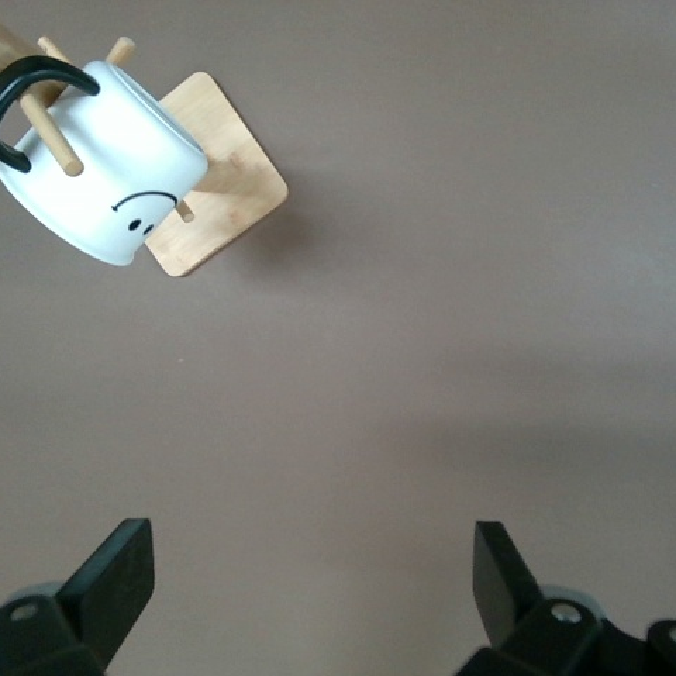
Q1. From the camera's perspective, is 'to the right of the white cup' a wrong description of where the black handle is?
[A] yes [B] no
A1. A

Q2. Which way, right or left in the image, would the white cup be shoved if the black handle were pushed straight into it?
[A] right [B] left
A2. A

